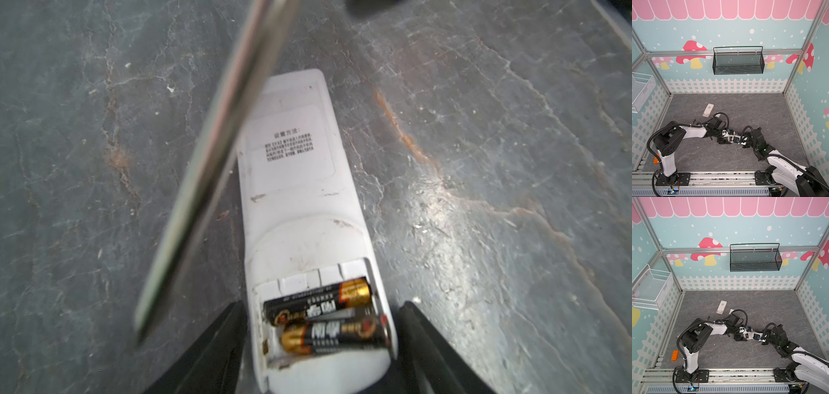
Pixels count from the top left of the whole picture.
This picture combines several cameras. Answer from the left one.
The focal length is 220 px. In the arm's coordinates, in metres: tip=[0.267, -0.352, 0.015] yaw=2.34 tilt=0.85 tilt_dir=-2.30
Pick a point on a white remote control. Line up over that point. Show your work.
White remote control: pixel (294, 190)
Going straight down, the gripper lands at: (317, 317)
Gap right in the picture ≈ -0.011 m
Gap up in the picture ≈ 0.052 m
Picture right, in the arm's axes = (cos(yaw), sin(yaw)) = (cos(2.34), sin(2.34)) = (-0.696, 0.718)
Picture up, in the arm's axes = (-sin(yaw), cos(yaw)) = (-0.718, -0.696)
Move = gap right × picture right + gap up × picture up = -0.011 × (-0.696, 0.718) + 0.052 × (-0.718, -0.696) = (-0.030, -0.044) m
Target = tip + move = (0.267, -0.352) + (-0.030, -0.044) = (0.237, -0.396) m
Distance to move = √((-0.030)² + (-0.044)²) = 0.053 m
Lined up already (within 0.02 m)? 0.053 ≥ 0.02, so no
